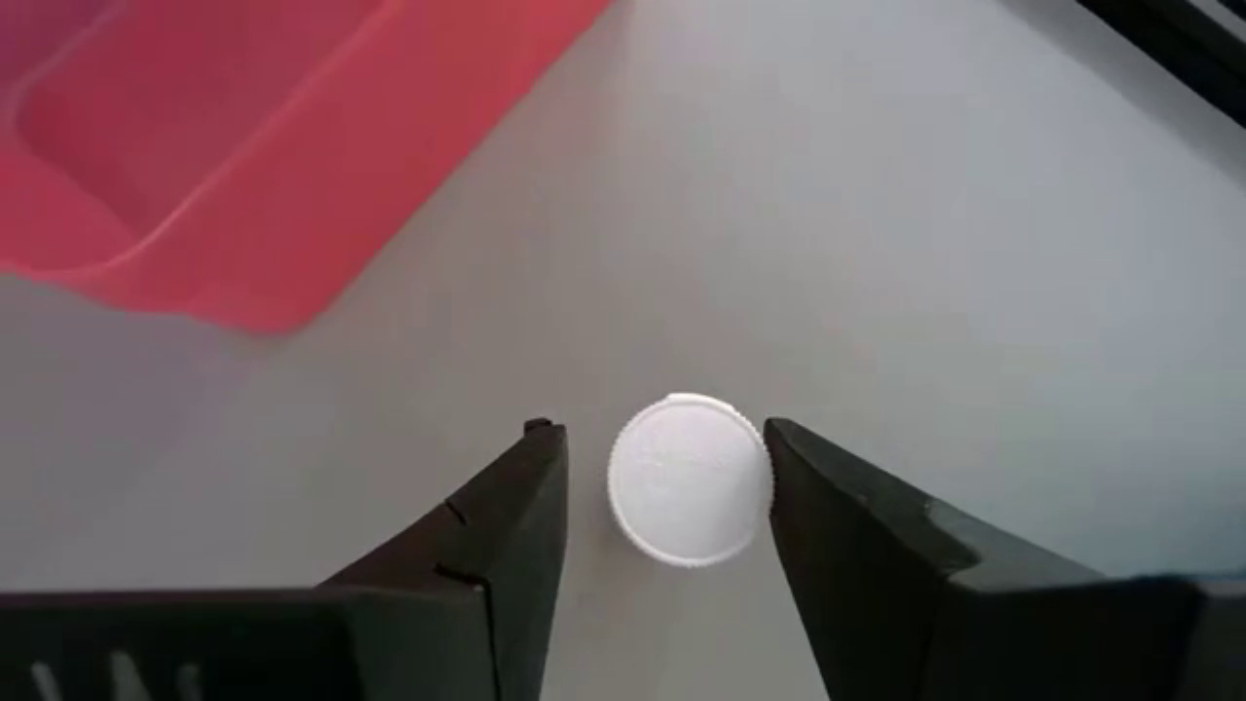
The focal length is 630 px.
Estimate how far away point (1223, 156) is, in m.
0.181
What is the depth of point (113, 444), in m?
0.152
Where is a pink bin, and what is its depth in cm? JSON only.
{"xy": [219, 115], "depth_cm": 17.4}
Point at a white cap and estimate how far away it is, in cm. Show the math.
Location: (690, 483)
Edges: (631, 422), (749, 540)
Size in pixels = sqrt((749 - 631)^2 + (540 - 422)^2) = 167 px
Real size: about 2.6 cm
Distance = focal length * real size / size in pixels = 630 * 2.6 / 167 = 9.8 cm
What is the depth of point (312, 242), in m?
0.132
